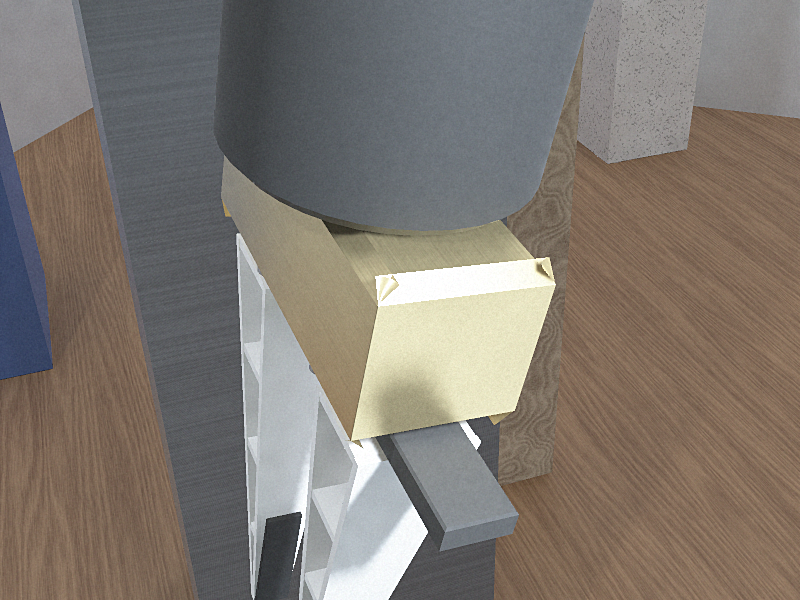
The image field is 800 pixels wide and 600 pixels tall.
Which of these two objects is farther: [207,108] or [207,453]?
[207,453]

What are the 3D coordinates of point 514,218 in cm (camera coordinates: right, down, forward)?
(14.3, -10.2, 123.8)

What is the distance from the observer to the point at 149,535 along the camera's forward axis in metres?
1.42

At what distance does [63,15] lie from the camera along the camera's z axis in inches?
104.42

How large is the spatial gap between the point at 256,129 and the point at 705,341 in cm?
172.0

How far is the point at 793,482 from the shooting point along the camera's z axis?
4.836 feet

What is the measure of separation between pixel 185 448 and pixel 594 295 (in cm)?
128.5

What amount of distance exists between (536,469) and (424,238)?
135.7 centimetres

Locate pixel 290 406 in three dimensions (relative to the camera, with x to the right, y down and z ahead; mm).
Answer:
(-28, 27, 250)

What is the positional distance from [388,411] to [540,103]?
0.06 metres

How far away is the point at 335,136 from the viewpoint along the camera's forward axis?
15.7 cm

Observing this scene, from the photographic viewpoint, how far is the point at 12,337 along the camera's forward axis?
1.71m

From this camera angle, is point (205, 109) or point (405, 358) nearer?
point (405, 358)

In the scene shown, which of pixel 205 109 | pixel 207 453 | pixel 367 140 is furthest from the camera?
pixel 207 453

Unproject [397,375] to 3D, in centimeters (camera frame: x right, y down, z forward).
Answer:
(0.0, 1.3, 17.0)

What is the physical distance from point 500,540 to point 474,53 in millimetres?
1305

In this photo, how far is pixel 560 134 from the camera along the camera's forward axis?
3.928 ft

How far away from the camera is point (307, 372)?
9.65 inches

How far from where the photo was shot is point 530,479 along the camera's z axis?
1495mm

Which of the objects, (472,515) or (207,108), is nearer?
(472,515)

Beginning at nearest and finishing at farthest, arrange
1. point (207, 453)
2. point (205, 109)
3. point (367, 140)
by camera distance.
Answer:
point (367, 140) → point (205, 109) → point (207, 453)

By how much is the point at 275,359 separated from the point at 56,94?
8.754ft

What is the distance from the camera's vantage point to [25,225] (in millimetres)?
1813
